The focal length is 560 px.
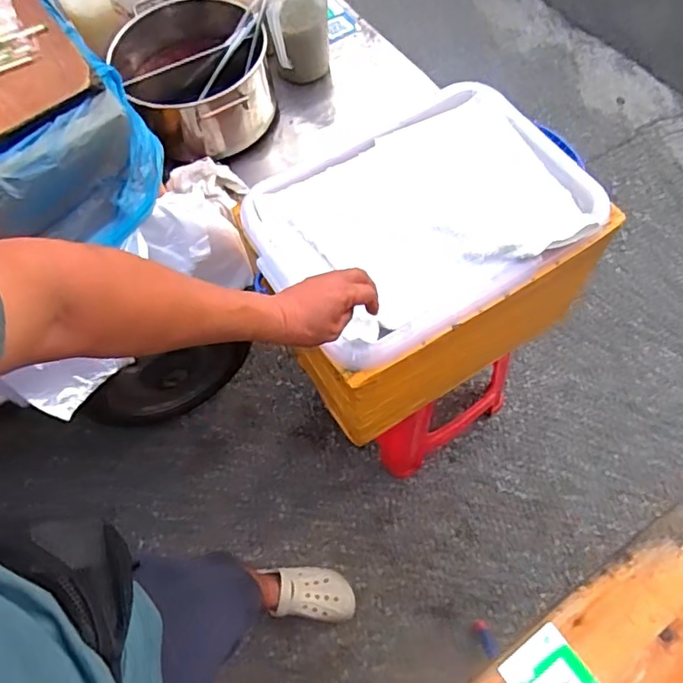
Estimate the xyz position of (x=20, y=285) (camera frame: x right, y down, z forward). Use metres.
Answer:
(-0.210, -0.037, 0.364)

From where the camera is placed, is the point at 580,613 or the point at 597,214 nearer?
the point at 580,613

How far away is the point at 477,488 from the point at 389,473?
0.228 metres

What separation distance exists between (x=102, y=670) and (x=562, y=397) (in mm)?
1375

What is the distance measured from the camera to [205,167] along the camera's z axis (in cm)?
105.8

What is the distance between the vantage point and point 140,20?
45.75 inches

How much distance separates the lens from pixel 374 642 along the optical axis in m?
1.303

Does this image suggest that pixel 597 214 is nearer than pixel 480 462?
Yes

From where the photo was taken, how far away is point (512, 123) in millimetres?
913

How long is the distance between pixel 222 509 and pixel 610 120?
1.871m

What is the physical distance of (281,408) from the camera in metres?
1.572

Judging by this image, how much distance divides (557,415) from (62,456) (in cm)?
135.0

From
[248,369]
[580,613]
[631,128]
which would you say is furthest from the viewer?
[631,128]

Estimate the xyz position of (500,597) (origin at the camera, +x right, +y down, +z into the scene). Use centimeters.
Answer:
(37.8, 60.8, 132.6)

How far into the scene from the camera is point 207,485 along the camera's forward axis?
1493 millimetres

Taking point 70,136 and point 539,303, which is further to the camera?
point 539,303

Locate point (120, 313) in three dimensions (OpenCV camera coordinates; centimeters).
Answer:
(-17.3, -2.2, 43.6)

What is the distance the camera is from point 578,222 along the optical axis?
2.709 ft

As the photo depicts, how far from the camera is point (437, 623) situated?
131.4 cm

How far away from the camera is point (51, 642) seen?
40.7 centimetres

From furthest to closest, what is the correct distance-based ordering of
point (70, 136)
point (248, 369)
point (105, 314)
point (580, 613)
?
point (248, 369) > point (70, 136) > point (580, 613) > point (105, 314)

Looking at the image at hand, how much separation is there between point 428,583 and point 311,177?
0.994m

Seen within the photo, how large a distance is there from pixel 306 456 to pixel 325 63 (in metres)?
0.971
